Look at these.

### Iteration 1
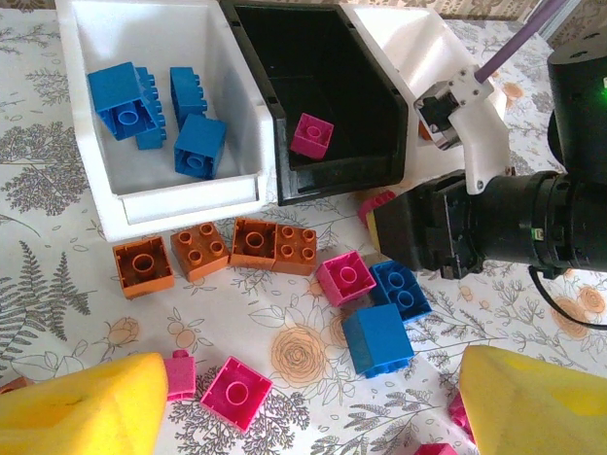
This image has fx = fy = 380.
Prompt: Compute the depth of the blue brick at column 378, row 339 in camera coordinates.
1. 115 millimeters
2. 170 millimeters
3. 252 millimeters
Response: 3.

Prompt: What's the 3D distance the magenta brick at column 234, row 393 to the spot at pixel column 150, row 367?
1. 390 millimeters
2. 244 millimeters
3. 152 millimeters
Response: 3.

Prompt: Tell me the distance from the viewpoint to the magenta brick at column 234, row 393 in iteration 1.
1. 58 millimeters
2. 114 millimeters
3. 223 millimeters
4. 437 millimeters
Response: 3.


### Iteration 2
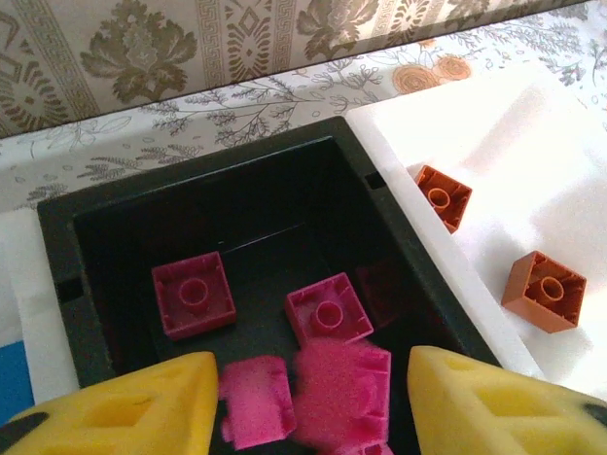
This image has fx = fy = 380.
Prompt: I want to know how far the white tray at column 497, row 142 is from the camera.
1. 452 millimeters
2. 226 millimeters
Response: 2.

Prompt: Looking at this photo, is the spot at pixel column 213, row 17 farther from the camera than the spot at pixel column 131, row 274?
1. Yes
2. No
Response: 1.


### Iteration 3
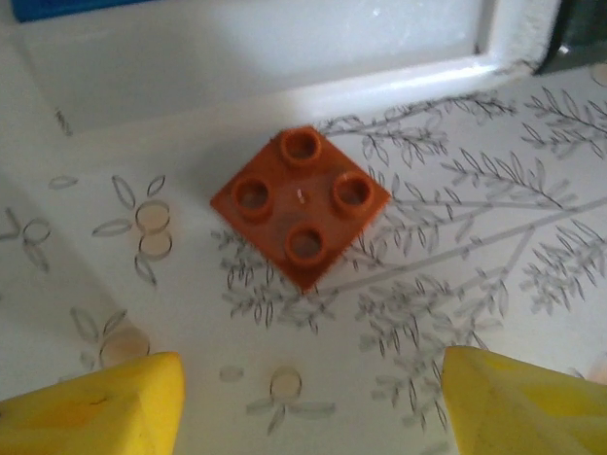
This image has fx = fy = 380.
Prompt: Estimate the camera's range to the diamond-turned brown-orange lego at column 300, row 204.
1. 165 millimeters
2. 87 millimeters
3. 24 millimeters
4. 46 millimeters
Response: 2.

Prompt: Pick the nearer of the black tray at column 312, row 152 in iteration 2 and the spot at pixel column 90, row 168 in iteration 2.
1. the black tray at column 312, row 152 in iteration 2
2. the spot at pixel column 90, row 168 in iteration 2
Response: 1.

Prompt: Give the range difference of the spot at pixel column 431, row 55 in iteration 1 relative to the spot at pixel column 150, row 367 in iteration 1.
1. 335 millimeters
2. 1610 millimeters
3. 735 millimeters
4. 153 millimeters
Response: 1.

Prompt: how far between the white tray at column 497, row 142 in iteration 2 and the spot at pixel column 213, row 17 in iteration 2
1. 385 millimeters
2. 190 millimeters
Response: 2.

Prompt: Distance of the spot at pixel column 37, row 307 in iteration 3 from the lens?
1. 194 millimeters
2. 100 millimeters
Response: 2.

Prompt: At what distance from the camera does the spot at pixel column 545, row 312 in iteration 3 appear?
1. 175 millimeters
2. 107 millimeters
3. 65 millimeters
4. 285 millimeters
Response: 2.

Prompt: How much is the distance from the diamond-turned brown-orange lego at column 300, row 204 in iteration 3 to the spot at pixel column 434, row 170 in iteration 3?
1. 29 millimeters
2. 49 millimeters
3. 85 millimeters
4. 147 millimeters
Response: 2.

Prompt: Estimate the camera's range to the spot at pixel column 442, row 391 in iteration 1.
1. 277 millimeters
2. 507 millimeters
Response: 1.

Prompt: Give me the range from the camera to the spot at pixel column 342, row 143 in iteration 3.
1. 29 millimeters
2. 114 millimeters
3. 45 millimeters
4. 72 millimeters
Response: 2.

